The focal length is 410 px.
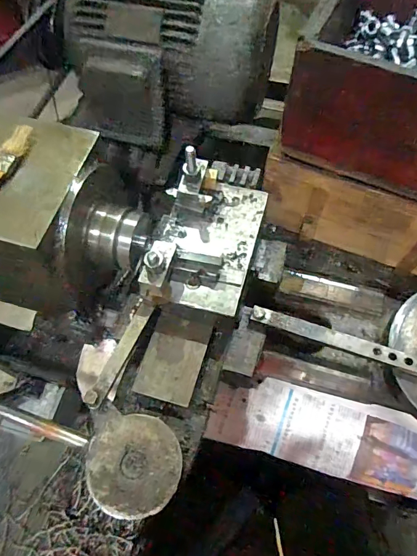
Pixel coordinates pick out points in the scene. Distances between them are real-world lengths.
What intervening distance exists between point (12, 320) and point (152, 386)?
0.333 m

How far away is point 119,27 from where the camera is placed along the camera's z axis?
2.008 feet

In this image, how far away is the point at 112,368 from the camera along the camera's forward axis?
44.7 cm

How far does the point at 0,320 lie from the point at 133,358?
0.292 meters

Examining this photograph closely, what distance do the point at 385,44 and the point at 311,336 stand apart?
40.8cm

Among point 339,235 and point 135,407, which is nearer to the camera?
point 135,407

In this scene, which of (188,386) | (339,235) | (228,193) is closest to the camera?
(188,386)

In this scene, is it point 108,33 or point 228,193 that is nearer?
point 228,193

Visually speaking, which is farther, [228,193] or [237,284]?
[228,193]

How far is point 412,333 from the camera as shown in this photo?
1.605 feet

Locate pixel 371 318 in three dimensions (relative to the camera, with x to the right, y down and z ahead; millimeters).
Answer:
(217, 57, 538)

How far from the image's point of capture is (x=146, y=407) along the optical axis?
1.471 ft

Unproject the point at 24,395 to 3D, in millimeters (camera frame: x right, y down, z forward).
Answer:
(-300, 196, 648)

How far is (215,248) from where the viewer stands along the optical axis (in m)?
0.491

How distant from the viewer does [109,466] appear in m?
0.402

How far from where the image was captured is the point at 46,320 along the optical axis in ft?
2.243

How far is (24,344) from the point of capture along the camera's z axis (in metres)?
0.662

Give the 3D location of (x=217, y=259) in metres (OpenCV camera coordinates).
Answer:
(0.011, -0.018, 0.480)

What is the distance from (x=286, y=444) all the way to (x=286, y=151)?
41.5 cm

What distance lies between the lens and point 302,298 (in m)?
0.550

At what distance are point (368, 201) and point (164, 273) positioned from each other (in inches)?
13.45

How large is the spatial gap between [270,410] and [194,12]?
1.837 feet

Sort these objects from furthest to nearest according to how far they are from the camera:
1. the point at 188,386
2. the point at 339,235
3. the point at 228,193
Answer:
the point at 339,235
the point at 228,193
the point at 188,386
